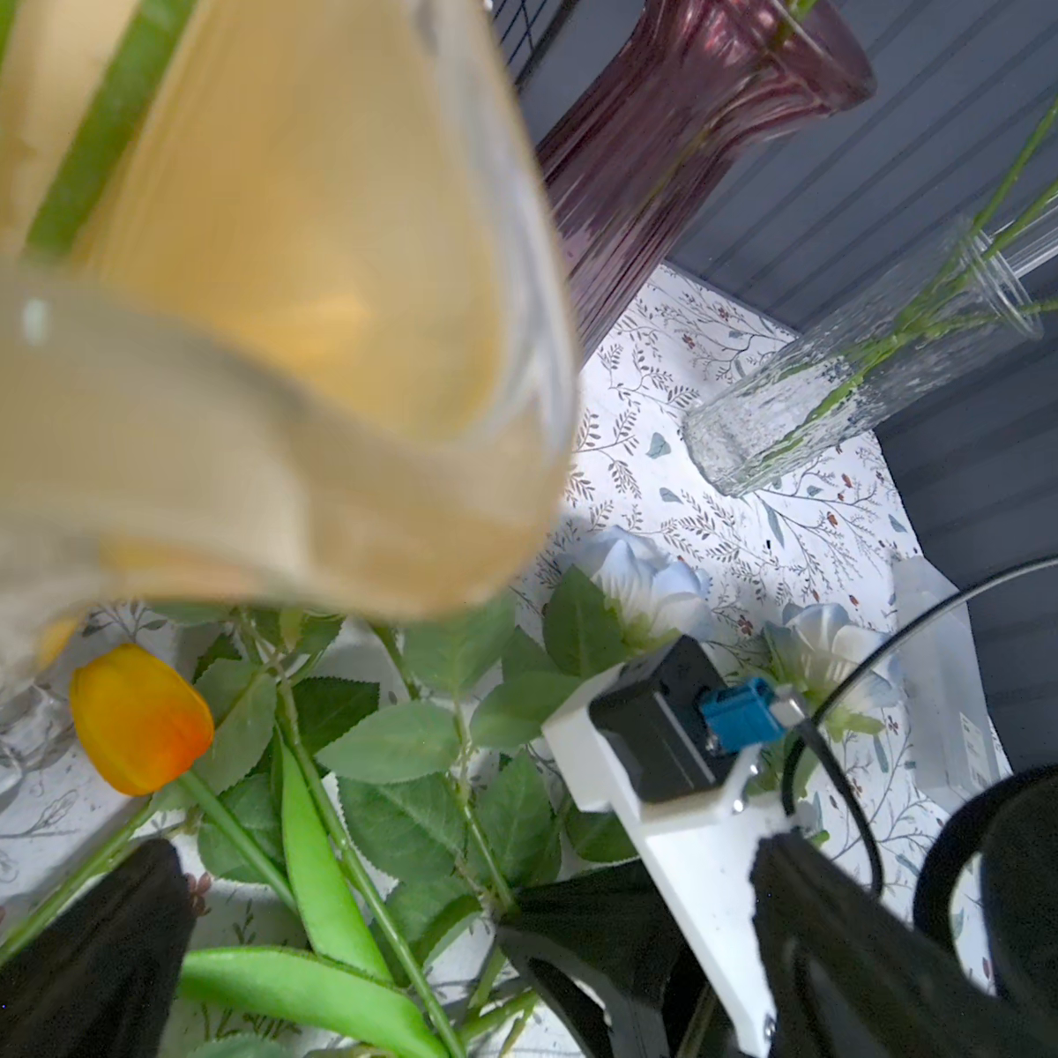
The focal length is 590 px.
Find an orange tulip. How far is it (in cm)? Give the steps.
Position in the image: (145, 718)
Opposite edges: (102, 655), (176, 778)
Size in pixels = √((176 - 102)² + (778 - 655)²) = 144 px
True size ≈ 4.1 cm
Distance from the camera = focal length × true size / size in pixels = 590 × 4.1 / 144 = 16.8 cm
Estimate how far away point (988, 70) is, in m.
0.472
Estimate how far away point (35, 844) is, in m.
0.183
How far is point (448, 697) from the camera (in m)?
0.229
